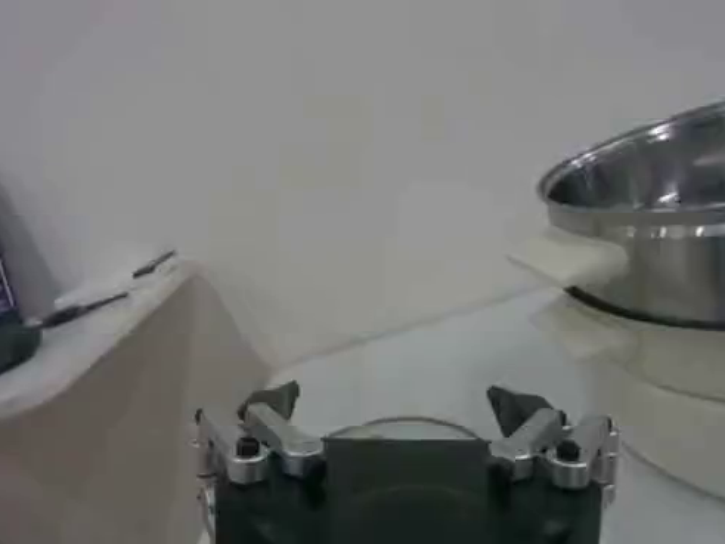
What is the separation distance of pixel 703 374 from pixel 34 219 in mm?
878

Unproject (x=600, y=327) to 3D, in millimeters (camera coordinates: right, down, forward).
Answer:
(163, 38, 330)

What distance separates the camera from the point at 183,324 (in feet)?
2.63

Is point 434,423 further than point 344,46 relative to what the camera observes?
No

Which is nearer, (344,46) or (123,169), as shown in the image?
(344,46)

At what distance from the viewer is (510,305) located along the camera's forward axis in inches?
27.77

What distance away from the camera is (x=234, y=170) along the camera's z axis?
2.362 ft

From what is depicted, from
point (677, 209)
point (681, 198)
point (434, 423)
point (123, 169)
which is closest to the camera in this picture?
point (677, 209)

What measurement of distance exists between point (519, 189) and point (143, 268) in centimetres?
55.0

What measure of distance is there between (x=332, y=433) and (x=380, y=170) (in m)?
0.36

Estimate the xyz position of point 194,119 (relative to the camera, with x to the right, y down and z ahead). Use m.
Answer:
(-0.242, -0.220, 0.702)

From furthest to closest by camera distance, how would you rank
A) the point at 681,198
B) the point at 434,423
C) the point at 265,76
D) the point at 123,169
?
1. the point at 123,169
2. the point at 265,76
3. the point at 434,423
4. the point at 681,198

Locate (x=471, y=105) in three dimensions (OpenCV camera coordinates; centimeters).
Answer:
(14.9, -22.5, 65.8)

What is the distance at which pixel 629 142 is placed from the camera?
17.97 inches

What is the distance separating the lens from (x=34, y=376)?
0.47 m

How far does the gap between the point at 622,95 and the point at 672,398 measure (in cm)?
46.3

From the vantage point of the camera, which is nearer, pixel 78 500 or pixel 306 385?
pixel 306 385

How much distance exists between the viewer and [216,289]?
78.1 cm

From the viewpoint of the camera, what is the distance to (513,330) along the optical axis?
2.122 feet

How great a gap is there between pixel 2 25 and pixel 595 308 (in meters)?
0.84

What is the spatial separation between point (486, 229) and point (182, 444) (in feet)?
2.11

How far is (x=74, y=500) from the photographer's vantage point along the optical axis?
36.05 inches

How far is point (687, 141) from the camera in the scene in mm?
449
